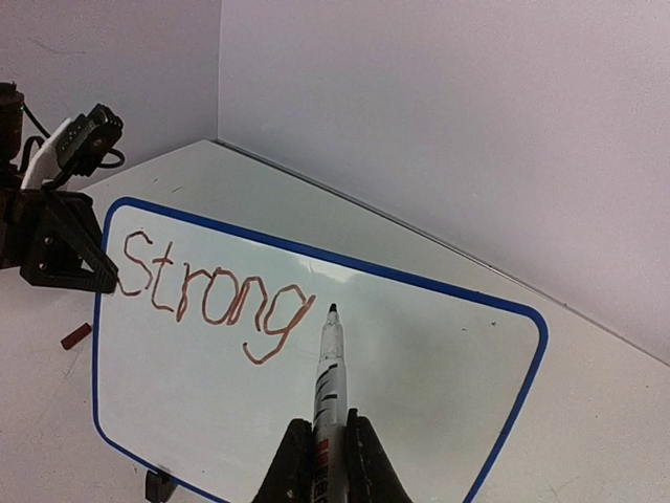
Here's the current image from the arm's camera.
In terms of distance from the camera, by what margin does point (101,203) exceed point (357,369)? [centimetres]
around 36.0 centimetres

Give the 3D distance separating point (377,486) and point (44,65). [centimetres]
around 70.0 centimetres

What distance is point (377,486) from the camera at? [centimetres]
around 6.1 centimetres

Find how much deeper point (354,181) is than point (512,396) in this image. [centimetres]
around 49.7 centimetres

What's the distance to point (484,399) from the camera position? [centimetres]
around 18.8 centimetres

I'm checking: point (44,65) further than 20 centimetres from the camera? Reply YES or NO.
YES

What is the true 3D distance from point (357,369) to point (484,399)? [centimetres]
around 7.9 centimetres

Judging from the image, how far is point (354,181) from point (101,203)? [centimetres]
around 47.6 centimetres

